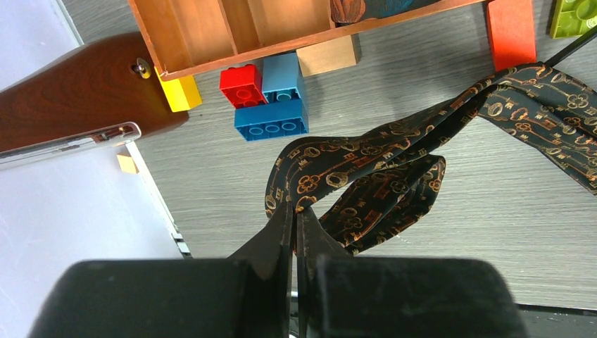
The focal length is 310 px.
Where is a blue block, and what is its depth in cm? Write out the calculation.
Position in the image: (279, 119)
Edges: (234, 126), (307, 115)
Size in pixels = √((307 - 234)² + (126 - 115)²) = 74 px
Real size ≈ 6.6 cm
Depth = focal length × real size / size in pixels = 310 × 6.6 / 74 = 27.6 cm
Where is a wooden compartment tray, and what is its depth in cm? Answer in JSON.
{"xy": [204, 34], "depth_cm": 29.8}
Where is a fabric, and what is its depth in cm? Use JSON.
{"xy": [529, 98], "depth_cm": 21.6}
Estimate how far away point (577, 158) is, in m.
0.233
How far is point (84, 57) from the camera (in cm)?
26.9
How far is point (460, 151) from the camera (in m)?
0.274
